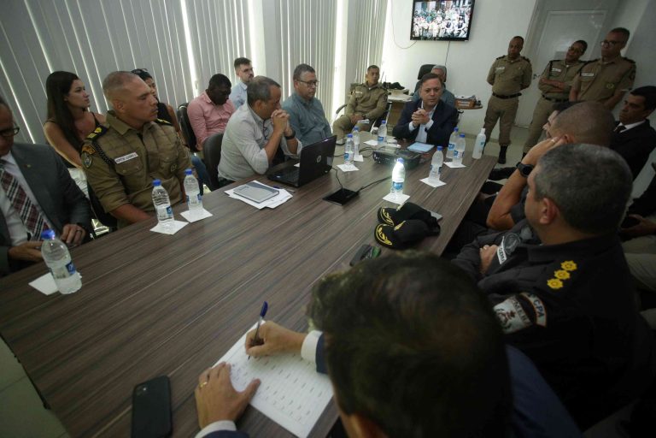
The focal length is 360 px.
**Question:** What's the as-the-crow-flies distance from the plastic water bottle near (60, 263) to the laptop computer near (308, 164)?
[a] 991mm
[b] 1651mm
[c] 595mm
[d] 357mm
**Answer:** a

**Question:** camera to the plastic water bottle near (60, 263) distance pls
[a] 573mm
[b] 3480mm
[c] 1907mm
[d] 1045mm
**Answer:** d

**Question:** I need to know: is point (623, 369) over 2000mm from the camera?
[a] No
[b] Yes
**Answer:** a

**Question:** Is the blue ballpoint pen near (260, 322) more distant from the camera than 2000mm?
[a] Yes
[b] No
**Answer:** b

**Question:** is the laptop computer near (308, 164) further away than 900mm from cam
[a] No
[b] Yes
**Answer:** b

